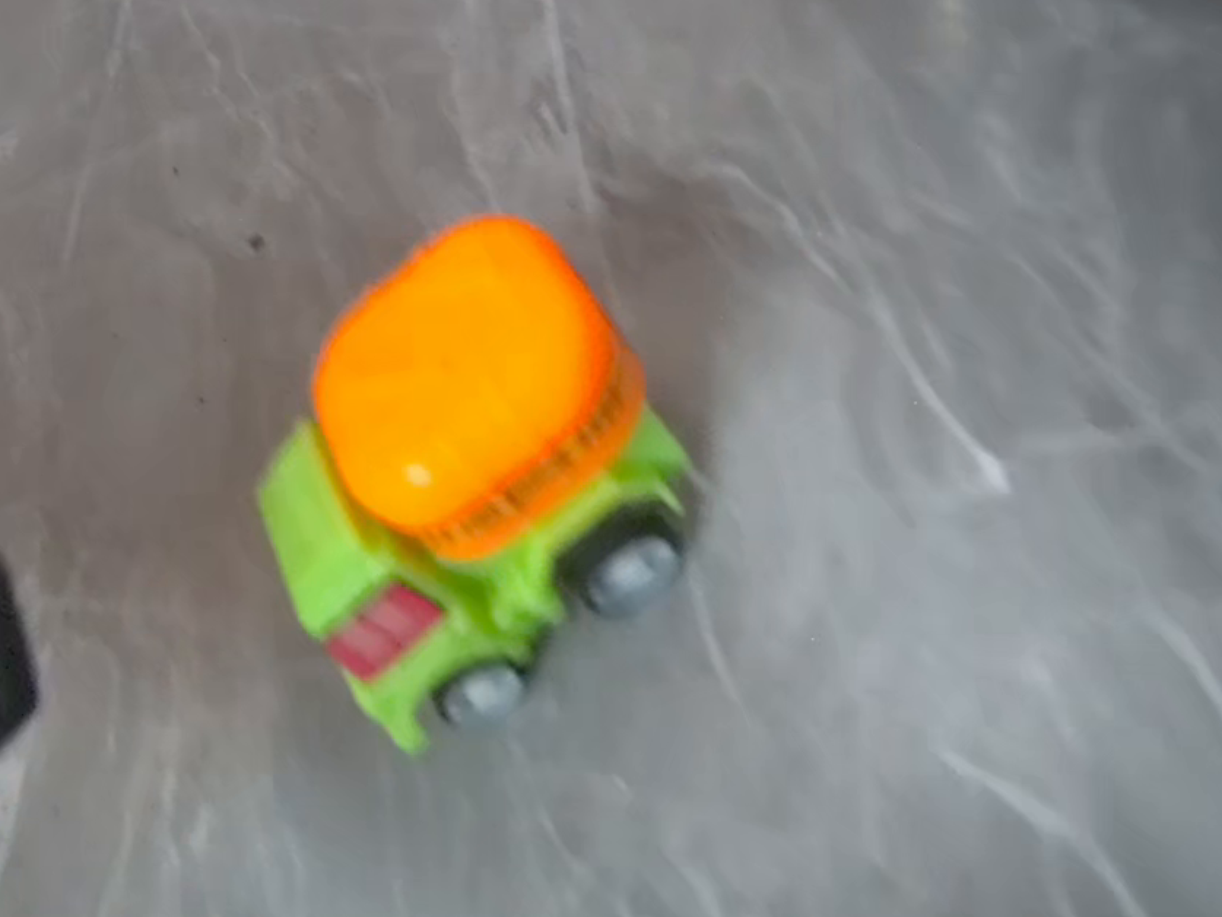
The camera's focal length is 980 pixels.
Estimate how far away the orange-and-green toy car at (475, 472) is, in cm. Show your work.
Real size ≈ 4.2 cm
Edges: (294, 603), (636, 358)
Size in pixels = sqrt((636 - 294)^2 + (603 - 358)^2) = 421 px
Depth = focal length * real size / size in pixels = 980 * 4.2 / 421 = 9.8 cm
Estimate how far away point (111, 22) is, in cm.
19.4
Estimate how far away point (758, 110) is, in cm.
13.2
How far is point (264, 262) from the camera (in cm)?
15.9
